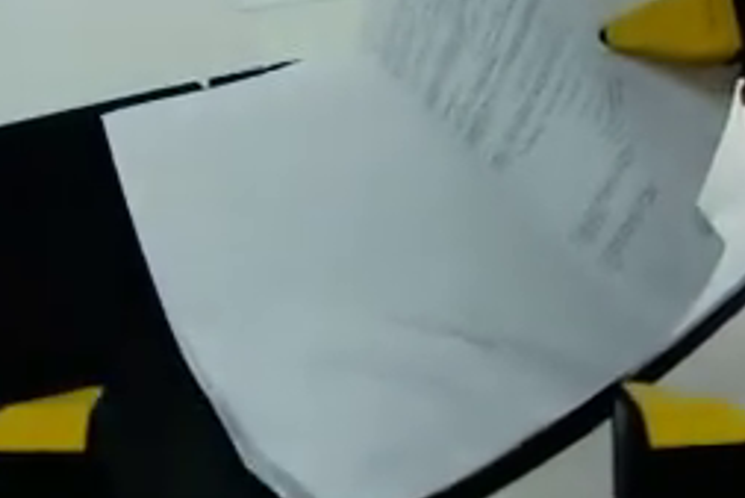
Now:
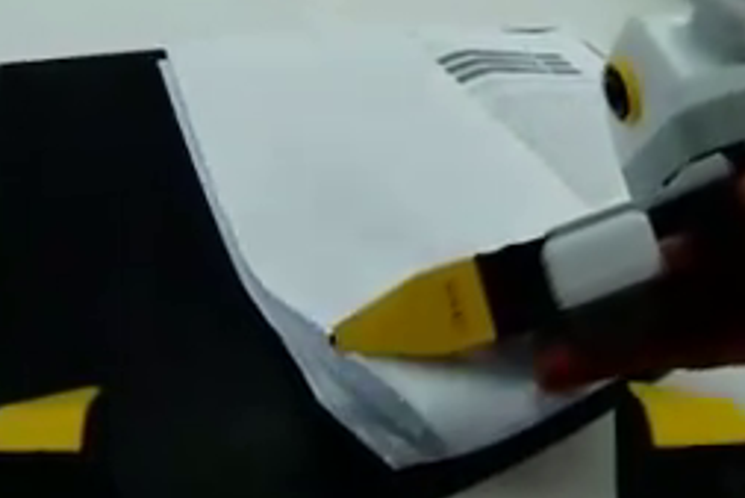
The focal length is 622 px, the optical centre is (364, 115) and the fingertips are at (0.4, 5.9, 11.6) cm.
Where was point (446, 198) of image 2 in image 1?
[378, 219]
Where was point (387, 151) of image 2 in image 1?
[326, 183]
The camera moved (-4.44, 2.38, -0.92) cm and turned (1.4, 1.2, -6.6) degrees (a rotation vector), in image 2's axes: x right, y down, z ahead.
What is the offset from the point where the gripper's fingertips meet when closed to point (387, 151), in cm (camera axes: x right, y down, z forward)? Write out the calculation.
Same point in image 1: (326, 183)
Lens distortion: small
With the camera's turn undone = (326, 183) rotated by (-1.4, -1.2, 6.6) degrees = (304, 193)
Parallax in x = 304 − 387 = -83 px
Pixels from centre = 304 − 364 = -60 px
Depth = (focal length × move right − pixels from centre × move ahead) ÷ parallax = (622 × (-4.44) − (-60) × (-0.92)) ÷ (-83) = (-2761.68 − 55.2) ÷ (-83) = -2816.88 ÷ (-83) = 33.9 cm
Right of the camera = (x − centre x) × depth ÷ focal length = (387 − 364) × 33.9 ÷ 622 = 1.3 cm
Down from the camera = (y − centre y) × depth ÷ focal length = (151 − 115) × 33.9 ÷ 622 = 2.0 cm
From the fingertips = (right, down, depth) − fingertips = (1.3, 2.0, 33.9) − (0.4, 5.9, 11.6) = (0.9, -3.9, 22.3) cm
If I closed now, would that point be between the fingertips? no
